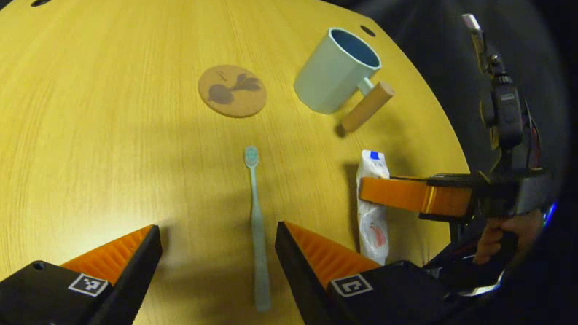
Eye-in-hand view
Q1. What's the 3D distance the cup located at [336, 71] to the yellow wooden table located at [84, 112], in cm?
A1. 27.6 cm

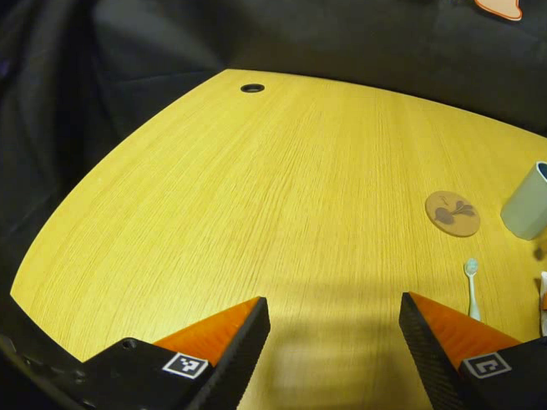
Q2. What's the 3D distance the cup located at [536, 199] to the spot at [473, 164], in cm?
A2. 18.5 cm

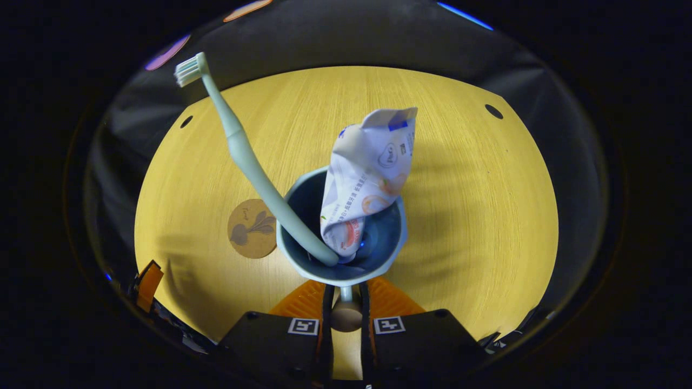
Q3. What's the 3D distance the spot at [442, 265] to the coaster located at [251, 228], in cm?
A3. 22.6 cm

